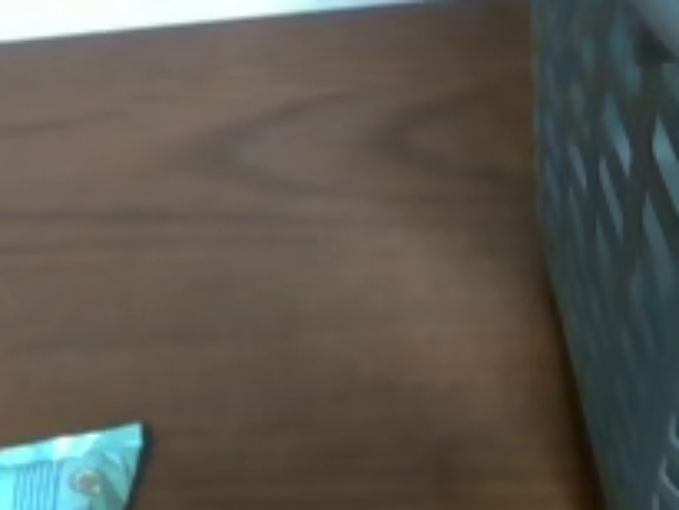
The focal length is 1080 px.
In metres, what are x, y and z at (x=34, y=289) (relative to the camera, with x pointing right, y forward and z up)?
(-0.137, 0.482, -0.016)

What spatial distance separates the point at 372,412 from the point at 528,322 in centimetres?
7.9

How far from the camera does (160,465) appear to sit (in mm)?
421

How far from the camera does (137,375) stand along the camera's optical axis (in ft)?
1.475

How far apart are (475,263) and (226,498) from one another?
6.04 inches

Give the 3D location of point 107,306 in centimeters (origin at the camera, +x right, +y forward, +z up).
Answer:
(-10.2, 47.4, -2.3)

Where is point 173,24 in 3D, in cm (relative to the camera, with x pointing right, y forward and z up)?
(-8.9, 59.5, 12.2)

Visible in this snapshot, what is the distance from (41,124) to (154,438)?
200mm

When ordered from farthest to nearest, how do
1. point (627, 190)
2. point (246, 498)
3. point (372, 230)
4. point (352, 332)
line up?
point (372, 230) > point (352, 332) > point (246, 498) > point (627, 190)

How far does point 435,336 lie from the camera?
45.4 centimetres

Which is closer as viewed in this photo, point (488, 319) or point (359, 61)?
point (488, 319)

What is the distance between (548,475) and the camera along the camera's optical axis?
16.12 inches

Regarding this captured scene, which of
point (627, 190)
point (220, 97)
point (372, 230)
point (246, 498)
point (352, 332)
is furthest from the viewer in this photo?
point (220, 97)

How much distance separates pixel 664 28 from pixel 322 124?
39.8cm

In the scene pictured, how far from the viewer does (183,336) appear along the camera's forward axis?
461mm

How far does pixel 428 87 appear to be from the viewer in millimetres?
554

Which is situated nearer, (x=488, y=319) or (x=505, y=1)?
(x=488, y=319)

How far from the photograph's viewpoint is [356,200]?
1.660 ft

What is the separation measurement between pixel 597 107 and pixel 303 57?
31.3 centimetres

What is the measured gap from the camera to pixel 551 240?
405mm

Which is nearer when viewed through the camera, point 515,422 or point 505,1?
point 515,422

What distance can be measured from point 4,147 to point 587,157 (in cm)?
33.6

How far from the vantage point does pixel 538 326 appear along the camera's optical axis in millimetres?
456
